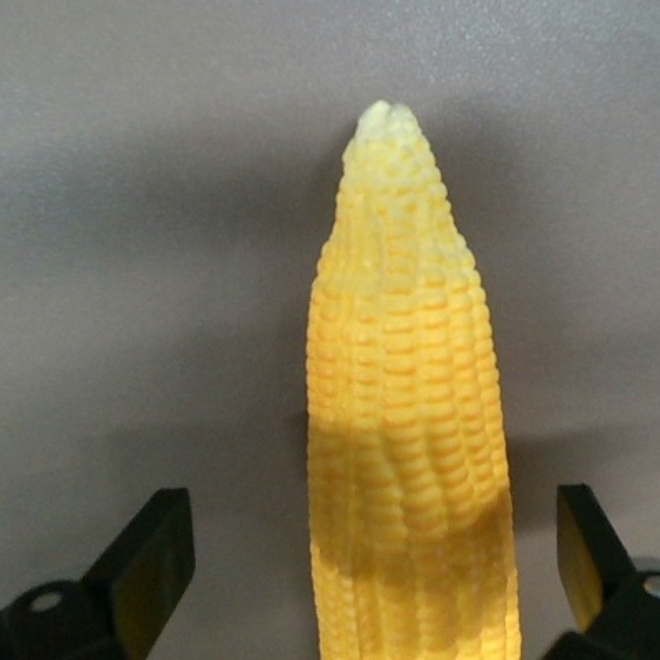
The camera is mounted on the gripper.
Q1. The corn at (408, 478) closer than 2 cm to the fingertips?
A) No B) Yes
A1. A

